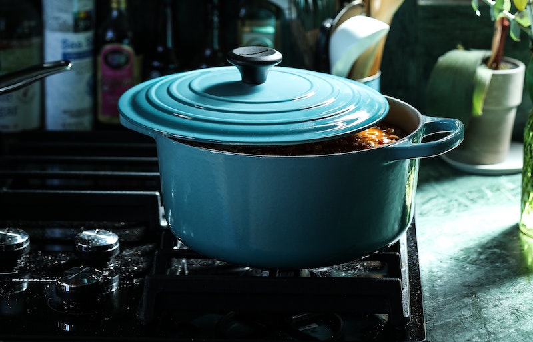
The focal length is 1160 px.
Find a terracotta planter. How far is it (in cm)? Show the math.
Position in the image: (494, 119)
Opposite edges: (472, 164), (519, 61)
Span in pixels = √((519 − 472)² + (164 − 61)²) = 113 px
Real span ≈ 15.1 cm
Distance from the camera = focal length × real span ÷ span in pixels = 1160 × 15.1 ÷ 113 = 155.0 cm
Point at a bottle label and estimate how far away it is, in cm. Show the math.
Position in the image: (115, 78)
Opposite edges: (105, 121), (123, 45)
Span in pixels = √((123 − 105)² + (121 − 45)²) = 78 px
Real span ≈ 10.9 cm
Distance from the camera = focal length × real span ÷ span in pixels = 1160 × 10.9 ÷ 78 = 162.1 cm
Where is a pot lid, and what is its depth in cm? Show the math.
Position in the image: (252, 103)
Opposite edges: (118, 103), (386, 103)
Span in pixels = 386 − 118 = 268 px
Real span ≈ 26.4 cm
Distance from the camera = focal length × real span ÷ span in pixels = 1160 × 26.4 ÷ 268 = 114.3 cm
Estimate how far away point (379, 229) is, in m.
1.139
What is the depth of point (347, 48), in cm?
144.2
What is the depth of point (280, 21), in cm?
160.6
